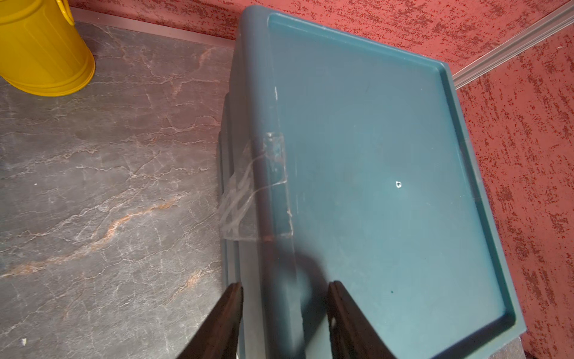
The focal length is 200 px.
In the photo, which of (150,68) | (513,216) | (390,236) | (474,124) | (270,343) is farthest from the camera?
(474,124)

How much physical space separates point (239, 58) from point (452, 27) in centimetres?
57.0

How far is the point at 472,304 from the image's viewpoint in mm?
132

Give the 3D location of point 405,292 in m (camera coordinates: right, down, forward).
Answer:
(0.069, 0.061, 0.114)

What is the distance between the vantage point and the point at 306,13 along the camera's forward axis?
1.181ft

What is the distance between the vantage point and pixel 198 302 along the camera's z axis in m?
0.26

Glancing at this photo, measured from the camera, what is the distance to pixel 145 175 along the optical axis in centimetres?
27.1

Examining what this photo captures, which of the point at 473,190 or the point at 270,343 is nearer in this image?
the point at 270,343

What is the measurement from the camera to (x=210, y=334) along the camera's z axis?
0.211 feet

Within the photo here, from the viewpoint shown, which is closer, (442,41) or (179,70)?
(179,70)

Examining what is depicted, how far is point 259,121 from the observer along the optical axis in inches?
3.73

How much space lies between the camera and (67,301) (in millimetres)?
218

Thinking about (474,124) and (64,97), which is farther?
(474,124)

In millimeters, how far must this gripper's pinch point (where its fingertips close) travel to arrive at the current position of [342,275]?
29

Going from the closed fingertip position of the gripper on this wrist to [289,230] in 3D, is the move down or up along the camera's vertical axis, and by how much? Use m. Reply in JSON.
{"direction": "up", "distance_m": 0.030}

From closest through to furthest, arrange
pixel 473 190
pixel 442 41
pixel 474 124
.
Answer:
1. pixel 473 190
2. pixel 442 41
3. pixel 474 124

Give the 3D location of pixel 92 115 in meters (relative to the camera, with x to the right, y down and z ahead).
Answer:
(-0.252, -0.077, 0.264)

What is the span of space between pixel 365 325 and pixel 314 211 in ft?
0.16

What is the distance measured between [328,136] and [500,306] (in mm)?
169

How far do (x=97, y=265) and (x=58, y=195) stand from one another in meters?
0.09

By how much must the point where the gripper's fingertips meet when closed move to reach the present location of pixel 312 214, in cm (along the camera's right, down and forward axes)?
(1.4, -3.4, 0.6)

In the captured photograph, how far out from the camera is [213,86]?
1.098ft

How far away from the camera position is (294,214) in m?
0.10

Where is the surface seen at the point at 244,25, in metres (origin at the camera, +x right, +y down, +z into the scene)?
(-0.022, -0.078, 0.110)

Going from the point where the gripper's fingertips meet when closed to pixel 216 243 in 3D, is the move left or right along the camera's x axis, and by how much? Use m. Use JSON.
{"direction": "left", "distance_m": 0.096}

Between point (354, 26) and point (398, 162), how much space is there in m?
0.39

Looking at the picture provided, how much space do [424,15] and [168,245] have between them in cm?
59.8
